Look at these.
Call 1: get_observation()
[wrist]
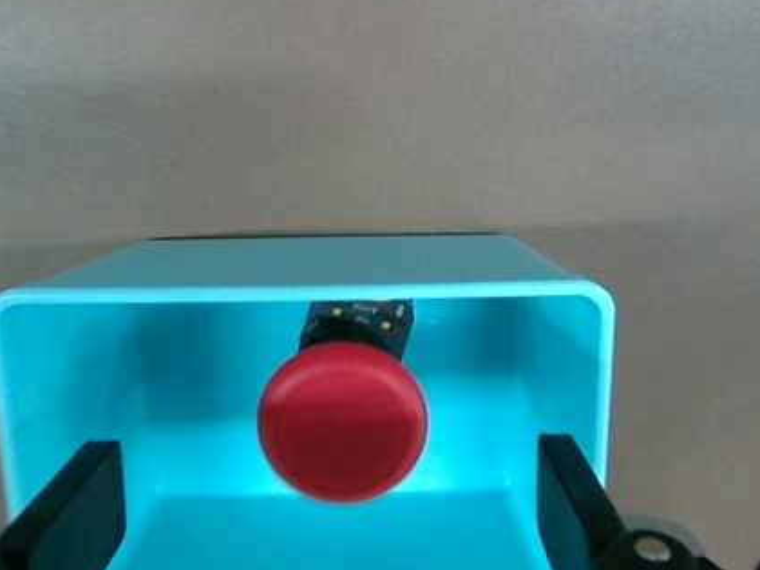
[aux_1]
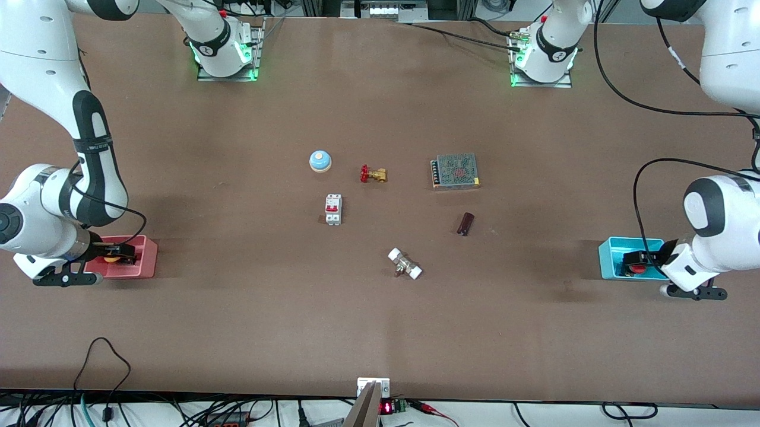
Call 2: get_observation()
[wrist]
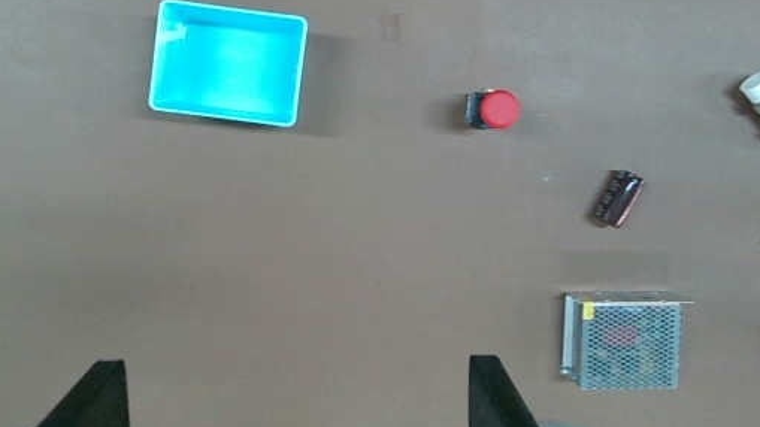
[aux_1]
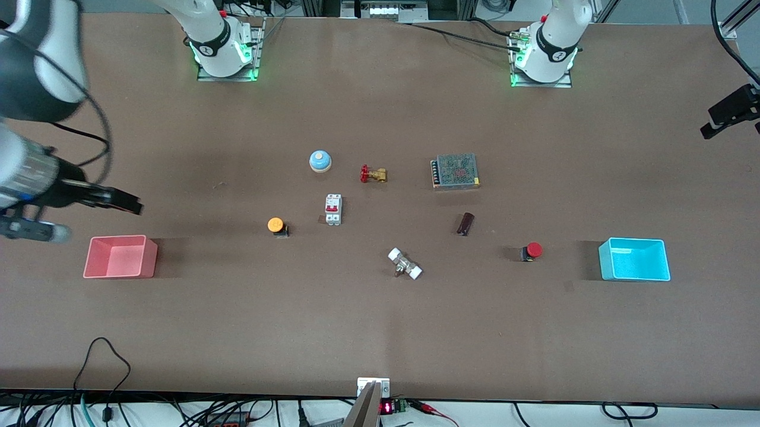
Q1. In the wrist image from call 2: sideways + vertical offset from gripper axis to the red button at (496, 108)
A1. 16.5 cm to the right, then 7.0 cm up

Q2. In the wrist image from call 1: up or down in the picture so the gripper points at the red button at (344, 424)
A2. Up

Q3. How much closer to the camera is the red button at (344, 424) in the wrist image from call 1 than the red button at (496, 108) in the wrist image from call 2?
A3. 42.0 cm

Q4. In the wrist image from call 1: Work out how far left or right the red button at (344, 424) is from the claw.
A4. 0.3 cm to the right

